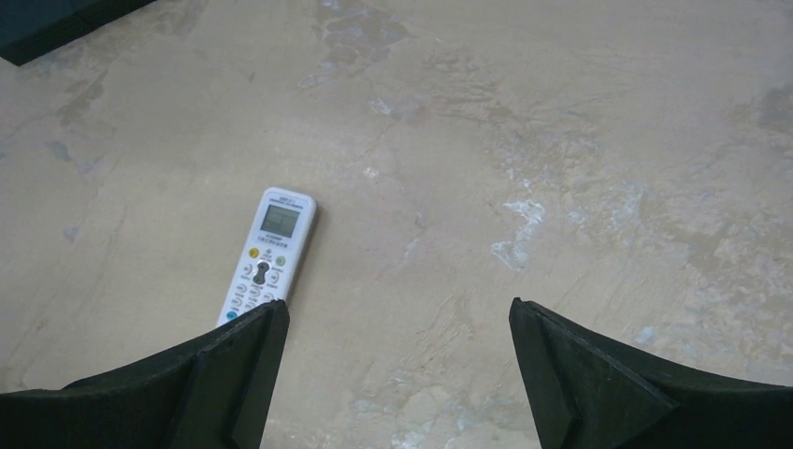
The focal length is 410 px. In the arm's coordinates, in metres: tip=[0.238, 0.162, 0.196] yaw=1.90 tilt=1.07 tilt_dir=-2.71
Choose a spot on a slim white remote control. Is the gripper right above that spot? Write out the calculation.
Slim white remote control: pixel (273, 250)
Spot straight below the gripper: (441, 318)
Offset right in the picture ≈ -0.134 m
Offset up in the picture ≈ 0.054 m
Picture right, in the arm's axes = (cos(yaw), sin(yaw)) = (cos(1.90), sin(1.90)) = (-0.323, 0.946)
Picture up, in the arm's axes = (-sin(yaw), cos(yaw)) = (-0.946, -0.323)
Move = offset right × picture right + offset up × picture up = -0.134 × (-0.323, 0.946) + 0.054 × (-0.946, -0.323) = (-0.008, -0.144) m
Target = tip + move = (0.238, 0.162) + (-0.008, -0.144) = (0.230, 0.018) m
Length of the move = √((-0.008)² + (-0.144)²) = 0.144 m
Lined up (within 0.02 m)? 0.144 ≥ 0.02, so no
